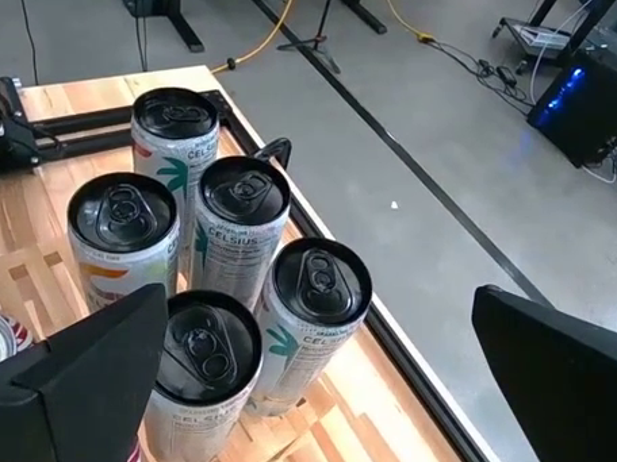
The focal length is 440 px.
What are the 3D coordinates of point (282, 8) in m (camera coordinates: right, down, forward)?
(-0.187, -1.549, 3.015)

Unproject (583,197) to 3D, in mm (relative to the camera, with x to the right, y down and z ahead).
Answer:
(1515, -183, 2466)

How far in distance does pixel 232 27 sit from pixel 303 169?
124.6 cm

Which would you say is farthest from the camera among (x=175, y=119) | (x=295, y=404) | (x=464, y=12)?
(x=464, y=12)

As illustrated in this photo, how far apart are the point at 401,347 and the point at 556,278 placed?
1.744 meters

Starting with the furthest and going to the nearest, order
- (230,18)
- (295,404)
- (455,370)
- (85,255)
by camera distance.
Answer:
1. (230,18)
2. (455,370)
3. (295,404)
4. (85,255)

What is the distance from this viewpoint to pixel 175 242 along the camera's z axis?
23.6cm

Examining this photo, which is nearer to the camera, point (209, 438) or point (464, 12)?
point (209, 438)

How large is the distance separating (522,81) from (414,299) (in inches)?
87.69

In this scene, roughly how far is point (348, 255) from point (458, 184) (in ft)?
7.090

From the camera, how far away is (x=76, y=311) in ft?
1.123

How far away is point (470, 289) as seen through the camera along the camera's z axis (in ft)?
6.046

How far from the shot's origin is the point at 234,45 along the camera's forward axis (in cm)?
256.2

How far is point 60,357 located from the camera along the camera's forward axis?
0.066 metres

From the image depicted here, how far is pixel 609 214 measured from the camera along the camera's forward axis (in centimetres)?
241.9

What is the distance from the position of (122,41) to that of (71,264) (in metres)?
2.365

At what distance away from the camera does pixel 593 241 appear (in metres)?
2.246

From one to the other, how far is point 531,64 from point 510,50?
247 millimetres

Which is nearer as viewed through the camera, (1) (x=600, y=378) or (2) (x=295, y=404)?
(1) (x=600, y=378)

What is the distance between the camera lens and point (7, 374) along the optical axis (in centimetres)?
6.0

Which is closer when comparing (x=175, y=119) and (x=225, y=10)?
(x=175, y=119)

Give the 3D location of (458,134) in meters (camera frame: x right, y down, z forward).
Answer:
(0.863, -0.562, 2.571)

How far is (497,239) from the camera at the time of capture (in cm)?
207.8
